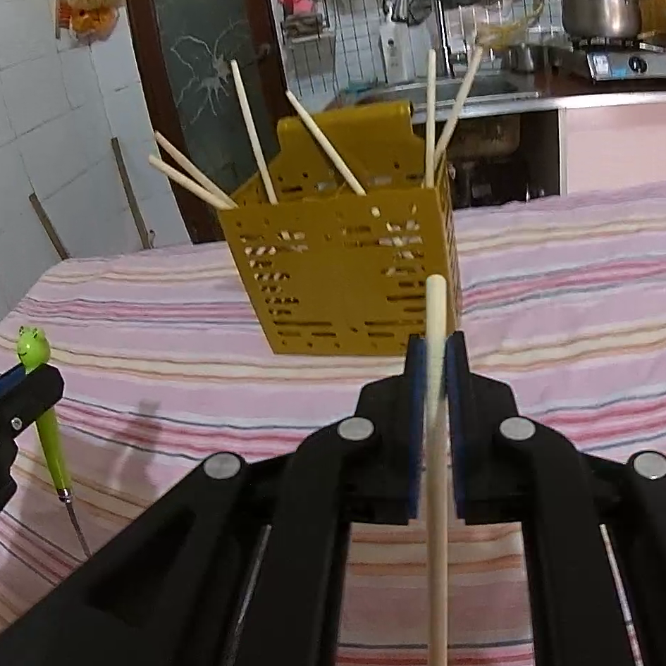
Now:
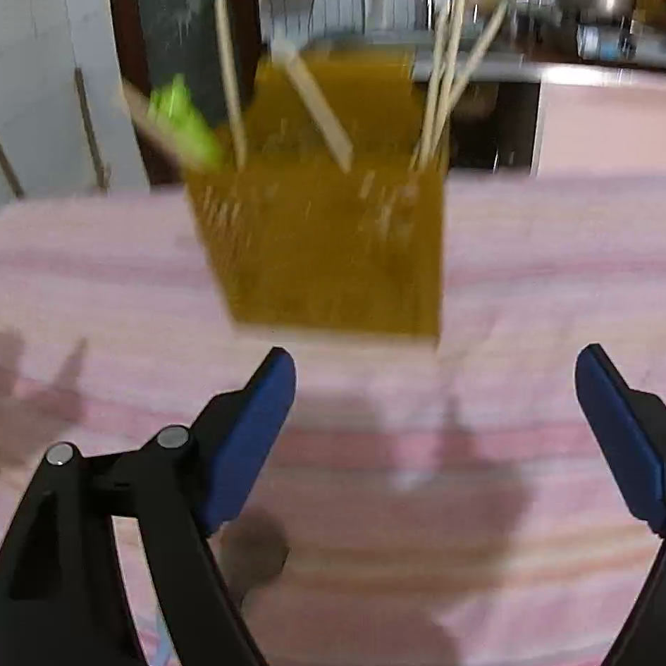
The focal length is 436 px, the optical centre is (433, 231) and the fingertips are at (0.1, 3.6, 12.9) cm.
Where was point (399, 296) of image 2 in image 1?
[417, 311]
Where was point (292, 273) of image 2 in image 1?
[321, 299]
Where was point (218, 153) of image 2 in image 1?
[250, 197]
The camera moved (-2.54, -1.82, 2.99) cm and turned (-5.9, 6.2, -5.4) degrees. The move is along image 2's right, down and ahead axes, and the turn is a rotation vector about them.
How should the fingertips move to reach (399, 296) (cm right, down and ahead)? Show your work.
Match in image 1: (417, 311)
Lens distortion: small
Without the rotation = (417, 311) rotated by (5.9, -6.2, 5.4) degrees = (365, 262)
Shift in x = 365 - 399 = -34 px
Pixels from centre = 365 - 433 = -68 px
Depth = (focal length * move right - pixels from centre * move ahead) / shift = (436 * (-2.54) - (-68) * 2.99) / (-34) = (-1107.44 - (-203.32)) / (-34) = -904.12 / (-34) = 26.6 cm
Right of the camera = (x - centre x) * depth / focal length = (399 - 433) * 26.6 / 436 = -2.1 cm
Down from the camera = (y - centre y) * depth / focal length = (296 - 231) * 26.6 / 436 = 4.0 cm
Offset = (right, down, depth) - fingertips = (-2.1, 4.0, 26.6) - (0.1, 3.6, 12.9) = (-2.2, 0.4, 13.7) cm
If I closed now, would that point be between the fingertips? no
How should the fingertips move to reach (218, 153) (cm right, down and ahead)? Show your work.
Match in image 1: (250, 197)
Lens distortion: too large to triangulate
Estimated depth ~ 24.7 cm
Right of the camera ~ -13.6 cm
Down from the camera ~ -4.9 cm
Offset = (right, down, depth) - fingertips = (-13.6, -4.9, 24.7) - (0.1, 3.6, 12.9) = (-13.7, -8.5, 11.8) cm
If I closed now, would that point be between the fingertips? no
